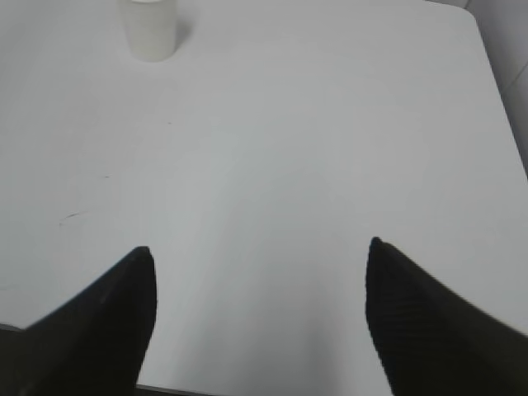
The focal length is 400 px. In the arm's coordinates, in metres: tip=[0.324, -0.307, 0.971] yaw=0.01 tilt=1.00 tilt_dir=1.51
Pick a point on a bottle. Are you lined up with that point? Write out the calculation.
Bottle: pixel (149, 20)
Where the gripper would land if lowered straight down: (223, 371)
Error right in the image ≈ -0.093 m
Error up in the image ≈ 0.335 m
Image right, in the arm's axes = (cos(yaw), sin(yaw)) = (cos(0.01), sin(0.01)) = (1.000, 0.010)
Image up, in the arm's axes = (-sin(yaw), cos(yaw)) = (-0.010, 1.000)
Move = error right × image right + error up × image up = -0.093 × (1.000, 0.010) + 0.335 × (-0.010, 1.000) = (-0.096, 0.334) m
New position = tip + move = (0.324, -0.307) + (-0.096, 0.334) = (0.228, 0.027) m
Distance to move = √((-0.096)² + 0.334²) = 0.348 m
Lined up (within 0.02 m)? 0.348 ≥ 0.02, so no
